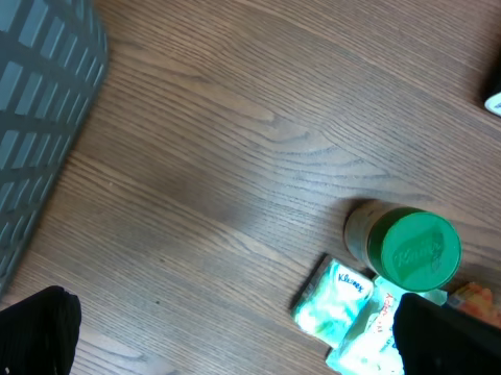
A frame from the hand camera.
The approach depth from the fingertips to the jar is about 0.149m.
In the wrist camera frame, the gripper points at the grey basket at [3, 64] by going up.
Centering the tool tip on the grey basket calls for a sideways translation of 0.111m to the left.
